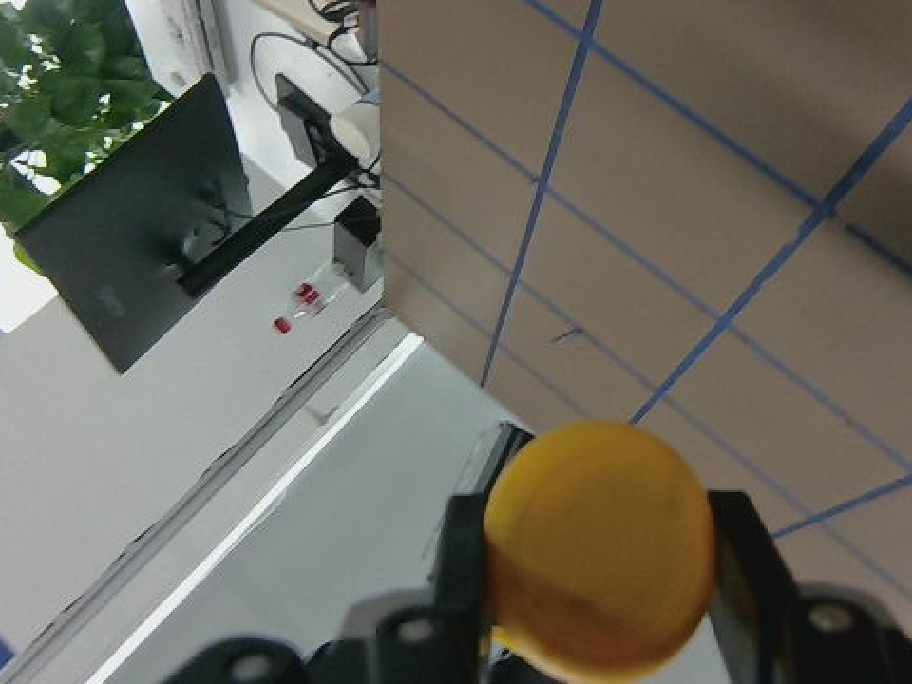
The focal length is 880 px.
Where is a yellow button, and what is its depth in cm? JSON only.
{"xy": [597, 513], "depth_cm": 14.5}
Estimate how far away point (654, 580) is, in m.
0.14
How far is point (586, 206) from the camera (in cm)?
92.8
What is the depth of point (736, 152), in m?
0.72
